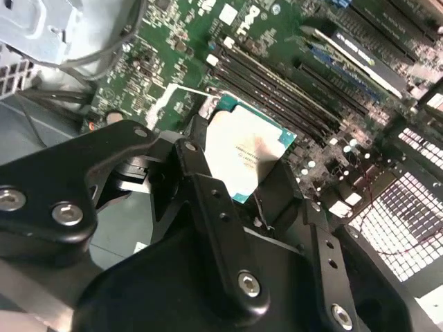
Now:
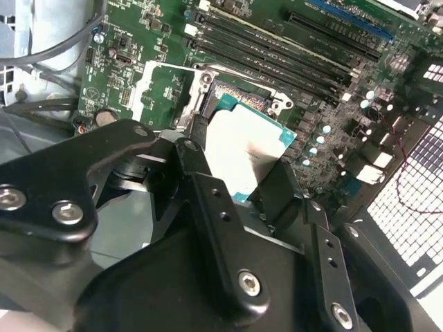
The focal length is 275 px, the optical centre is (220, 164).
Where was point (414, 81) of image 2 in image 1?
[391, 137]
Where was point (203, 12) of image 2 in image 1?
[226, 47]
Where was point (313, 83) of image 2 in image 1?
[308, 123]
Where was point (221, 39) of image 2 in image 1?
[236, 71]
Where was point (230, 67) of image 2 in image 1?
[239, 96]
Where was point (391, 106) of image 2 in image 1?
[368, 155]
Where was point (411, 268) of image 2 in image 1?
hidden
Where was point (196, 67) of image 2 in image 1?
[209, 90]
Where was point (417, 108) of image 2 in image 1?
[389, 160]
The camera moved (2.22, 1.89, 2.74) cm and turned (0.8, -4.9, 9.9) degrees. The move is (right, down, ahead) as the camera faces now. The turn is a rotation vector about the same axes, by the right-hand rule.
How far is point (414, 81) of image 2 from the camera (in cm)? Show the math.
In image 1: (391, 137)
Lens distortion: small
With the camera's turn undone = (391, 137) rotated by (-0.8, 4.9, -9.9) degrees = (418, 107)
Parallax in y = 107 - 81 = 26 px
Pixels from centre = 107 - 164 = -57 px
Depth = (focal length × move down - pixels from centre × move ahead) / parallax = (275 × 1.89 - (-57) × 2.74) / 26 = (519.75 - (-156.18)) / 26 = 675.93 / 26 = 26.0 cm
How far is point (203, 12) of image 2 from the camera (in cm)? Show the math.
In image 1: (226, 47)
Lens distortion: small
With the camera's turn undone = (226, 47) rotated by (-0.8, 4.9, -9.9) degrees = (230, 50)
Parallax in y = 50 - 12 = 38 px
Pixels from centre = 50 - 164 = -114 px
Depth = (focal length × move down - pixels from centre × move ahead) / parallax = (275 × 1.89 - (-114) × 2.74) / 38 = (519.75 - (-312.36)) / 38 = 832.11 / 38 = 21.9 cm
